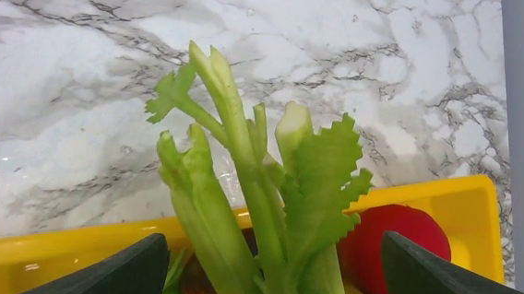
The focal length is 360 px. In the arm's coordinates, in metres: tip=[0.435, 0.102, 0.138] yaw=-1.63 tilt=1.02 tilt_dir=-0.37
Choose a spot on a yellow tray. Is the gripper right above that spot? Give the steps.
Yellow tray: at (451, 201)
Where the gripper would land: (272, 241)
Gap right in the picture ≈ 0.220 m
Gap up in the picture ≈ 0.024 m
Picture right, in the arm's axes = (cos(yaw), sin(yaw)) = (cos(-1.63), sin(-1.63)) = (-0.059, -0.998)
Picture up, in the arm's axes = (-sin(yaw), cos(yaw)) = (0.998, -0.059)
Move = gap right × picture right + gap up × picture up = 0.220 × (-0.059, -0.998) + 0.024 × (0.998, -0.059) = (0.011, -0.221) m
Goal = tip + move = (0.435, 0.102) + (0.011, -0.221) = (0.446, -0.119) m
Distance to move = √(0.011² + (-0.221)²) = 0.221 m
Lined up (within 0.02 m)? 0.221 ≥ 0.02, so no
